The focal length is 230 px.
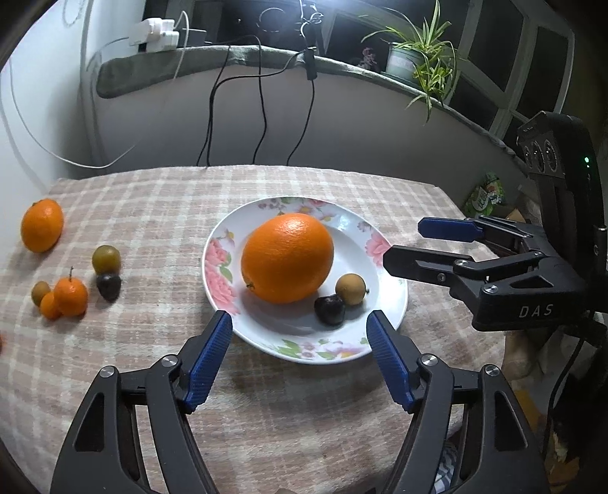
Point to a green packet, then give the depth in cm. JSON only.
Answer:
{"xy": [486, 194], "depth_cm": 62.4}

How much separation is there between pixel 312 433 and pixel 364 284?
125mm

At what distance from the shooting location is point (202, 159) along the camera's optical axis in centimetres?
44.1

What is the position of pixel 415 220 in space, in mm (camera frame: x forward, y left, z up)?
(339, -185, 51)

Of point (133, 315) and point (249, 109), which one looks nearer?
point (133, 315)

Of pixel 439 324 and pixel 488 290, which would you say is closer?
pixel 488 290

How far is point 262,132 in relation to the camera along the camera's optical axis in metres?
0.440

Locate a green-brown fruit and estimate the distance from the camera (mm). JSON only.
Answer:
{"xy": [106, 259], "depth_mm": 161}

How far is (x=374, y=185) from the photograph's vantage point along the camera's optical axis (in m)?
0.389

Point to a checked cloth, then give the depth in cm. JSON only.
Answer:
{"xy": [266, 399], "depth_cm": 13.9}

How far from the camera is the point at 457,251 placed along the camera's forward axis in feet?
1.010

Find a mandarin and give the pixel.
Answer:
(42, 225)

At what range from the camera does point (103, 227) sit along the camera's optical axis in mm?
208

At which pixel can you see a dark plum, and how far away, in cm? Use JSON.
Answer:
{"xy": [330, 310], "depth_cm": 17.7}

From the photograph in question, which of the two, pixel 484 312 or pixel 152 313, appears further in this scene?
pixel 152 313

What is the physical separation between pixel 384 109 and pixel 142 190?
50.5 centimetres

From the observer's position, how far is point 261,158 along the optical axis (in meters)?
0.481

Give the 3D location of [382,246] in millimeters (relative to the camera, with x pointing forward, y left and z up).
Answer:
(229, -85, 7)

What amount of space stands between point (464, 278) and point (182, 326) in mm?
192

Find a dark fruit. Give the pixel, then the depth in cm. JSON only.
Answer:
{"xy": [109, 287], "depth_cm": 15.4}

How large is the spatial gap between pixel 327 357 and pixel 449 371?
86 mm

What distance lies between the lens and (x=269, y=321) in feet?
0.549

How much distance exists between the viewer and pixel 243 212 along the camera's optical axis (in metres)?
0.223
